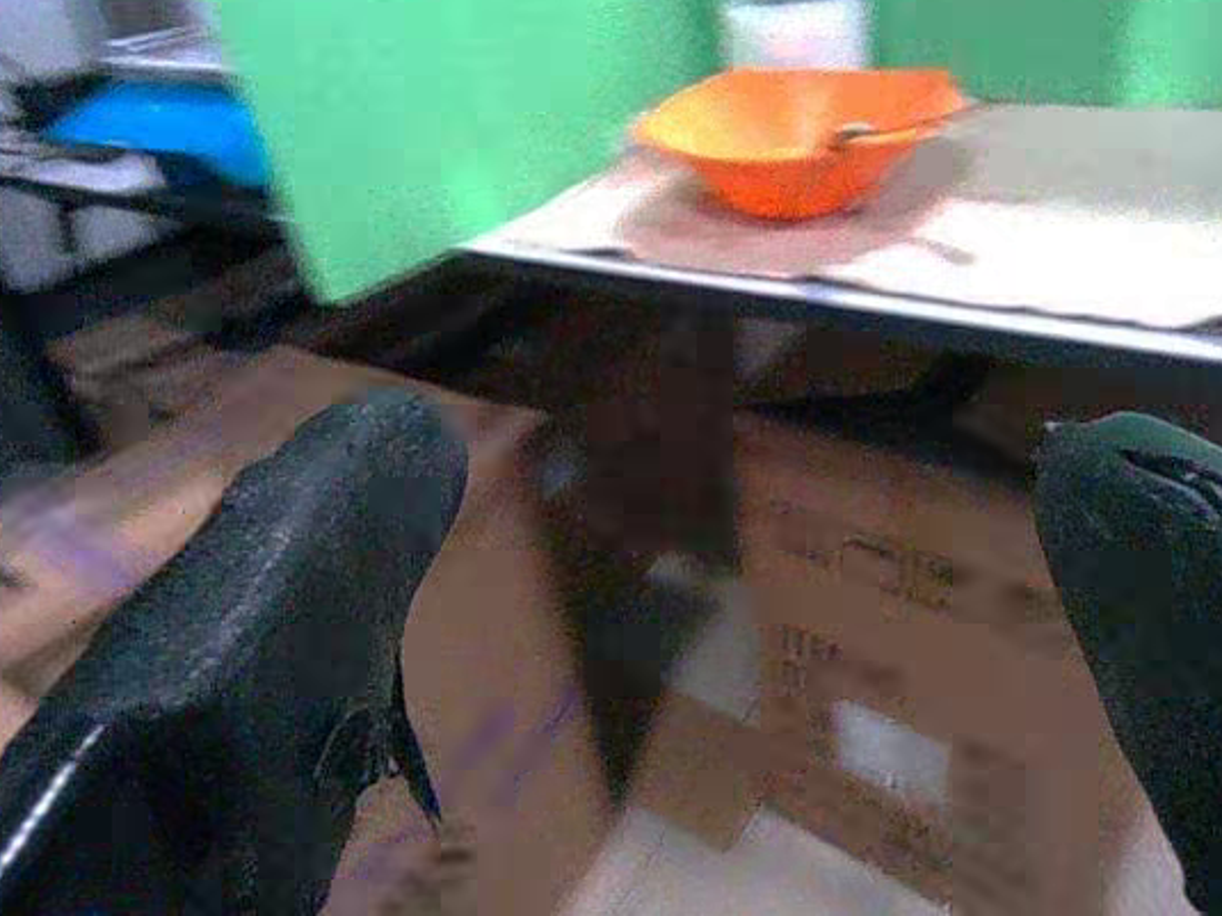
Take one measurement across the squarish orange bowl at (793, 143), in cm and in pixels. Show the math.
Actual size ≈ 15.0 cm
Edge pixels: (642, 143), (914, 143)
Apparent size = 914 - 642 = 272 px
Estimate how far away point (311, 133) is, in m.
0.494
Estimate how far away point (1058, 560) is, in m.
0.095
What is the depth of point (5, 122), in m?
0.947
